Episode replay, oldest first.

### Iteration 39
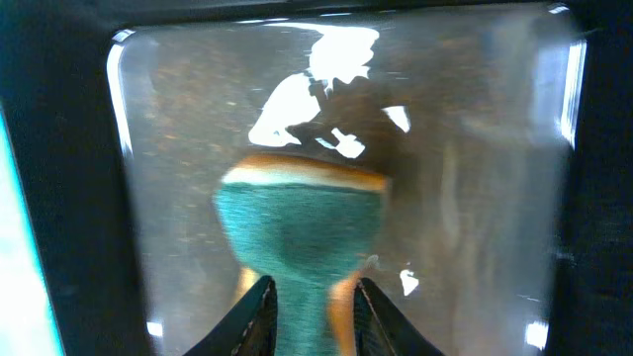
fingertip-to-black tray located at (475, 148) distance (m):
0.08

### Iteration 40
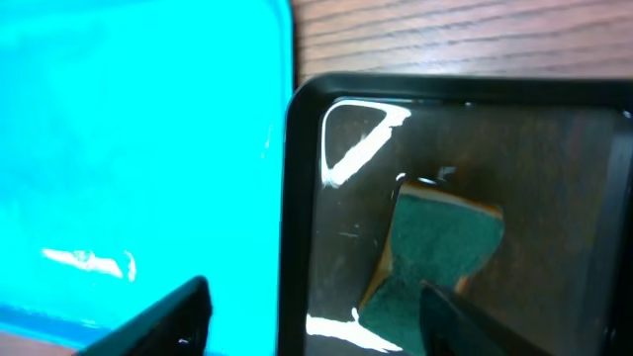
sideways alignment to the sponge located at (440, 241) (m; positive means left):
-0.07

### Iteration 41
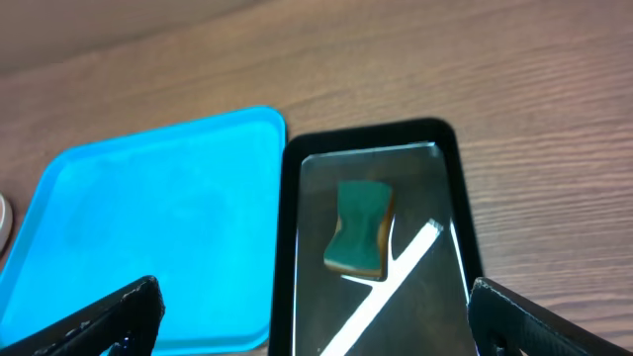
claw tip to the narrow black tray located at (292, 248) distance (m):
0.26
